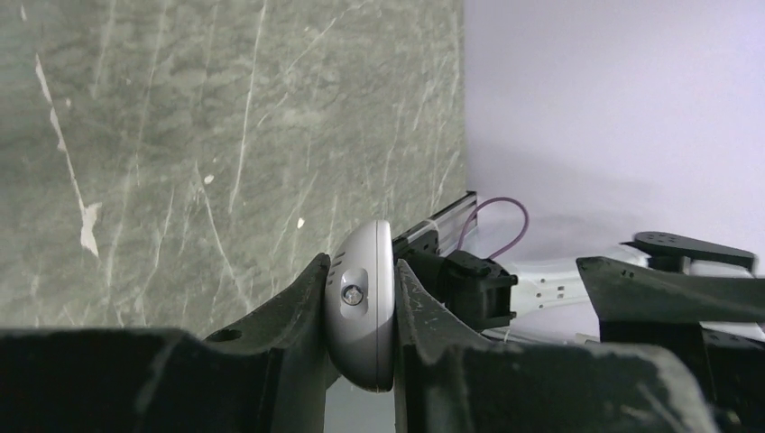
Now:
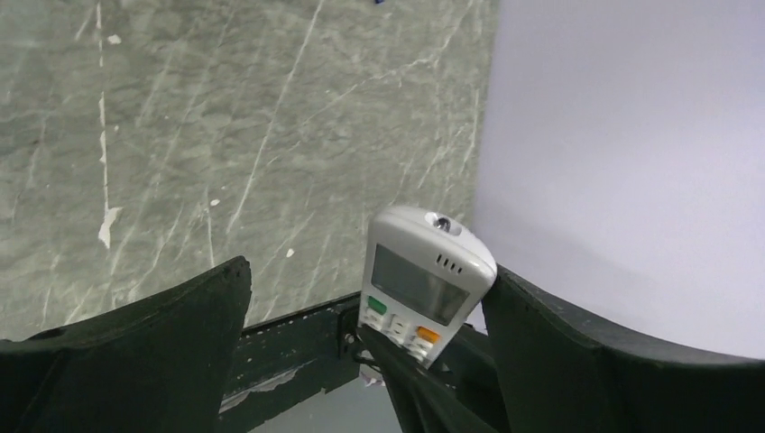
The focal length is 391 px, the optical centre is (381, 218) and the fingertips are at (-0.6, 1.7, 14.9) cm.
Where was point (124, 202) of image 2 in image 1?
[103, 196]
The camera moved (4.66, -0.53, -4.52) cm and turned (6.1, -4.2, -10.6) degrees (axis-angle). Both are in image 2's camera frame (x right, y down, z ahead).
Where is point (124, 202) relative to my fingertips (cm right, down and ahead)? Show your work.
In image 1: (103, 196)
Lens distortion: small
With the camera's turn undone = (103, 196) rotated by (-6.1, 4.2, 10.6) degrees = (150, 192)
Disparity in x = 150 - 124 = 26 px
Pixels from centre = 150 - 381 = -231 px
Depth = (focal length * move right - pixels from centre * move ahead) / disparity = (391 * 4.66 - (-231) * (-4.52)) / 26 = (1822.06 - 1044.12) / 26 = 777.94 / 26 = 29.9 cm
Right of the camera ≈ -19.8 cm
Down from the camera ≈ -1.3 cm
From the fingertips = (right, down, depth) - fingertips = (-19.8, -1.3, 29.9) - (-0.6, 1.7, 14.9) = (-19.2, -3.0, 15.0) cm
Would the fingertips close on that exact spot? no
